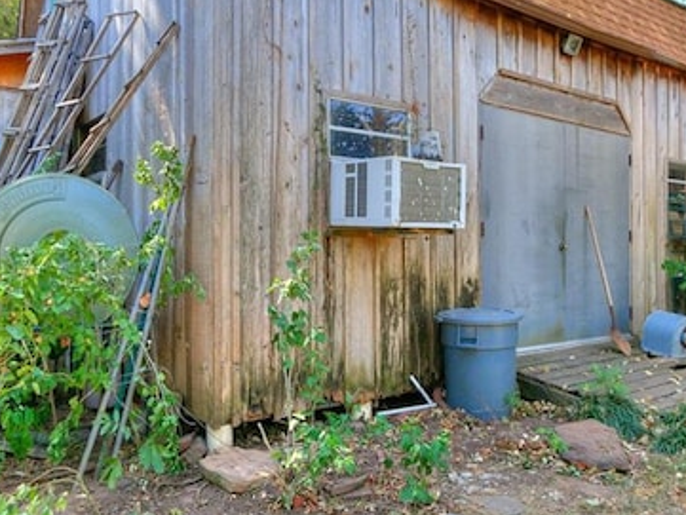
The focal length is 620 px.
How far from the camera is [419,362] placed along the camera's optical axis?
15.9ft

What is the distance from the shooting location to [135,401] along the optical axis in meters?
4.11

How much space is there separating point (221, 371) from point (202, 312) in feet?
1.21

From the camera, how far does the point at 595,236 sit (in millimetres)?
6370

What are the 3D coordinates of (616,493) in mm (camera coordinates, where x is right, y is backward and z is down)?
(1511, -3506, 1293)

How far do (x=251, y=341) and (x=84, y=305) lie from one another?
3.72 ft

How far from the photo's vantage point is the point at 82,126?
17.1 ft

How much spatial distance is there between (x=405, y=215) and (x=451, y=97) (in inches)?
58.2

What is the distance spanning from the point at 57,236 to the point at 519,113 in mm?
4178

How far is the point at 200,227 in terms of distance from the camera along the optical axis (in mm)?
3742

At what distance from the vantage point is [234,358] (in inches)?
149

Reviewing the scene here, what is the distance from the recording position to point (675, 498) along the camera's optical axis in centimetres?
344

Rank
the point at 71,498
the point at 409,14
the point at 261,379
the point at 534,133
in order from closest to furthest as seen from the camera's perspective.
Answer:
the point at 71,498 < the point at 261,379 < the point at 409,14 < the point at 534,133

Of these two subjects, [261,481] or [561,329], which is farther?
[561,329]

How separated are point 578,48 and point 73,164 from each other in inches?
191

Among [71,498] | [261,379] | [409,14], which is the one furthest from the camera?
[409,14]

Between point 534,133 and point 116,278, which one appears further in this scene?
point 534,133

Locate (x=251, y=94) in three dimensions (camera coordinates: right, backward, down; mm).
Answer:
(-578, -3844, -1038)

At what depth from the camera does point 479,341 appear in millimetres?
4556

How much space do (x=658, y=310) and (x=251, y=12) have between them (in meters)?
5.74

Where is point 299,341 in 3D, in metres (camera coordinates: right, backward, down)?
(-0.23, -3.29, 0.43)

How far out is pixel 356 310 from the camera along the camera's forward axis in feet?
14.5
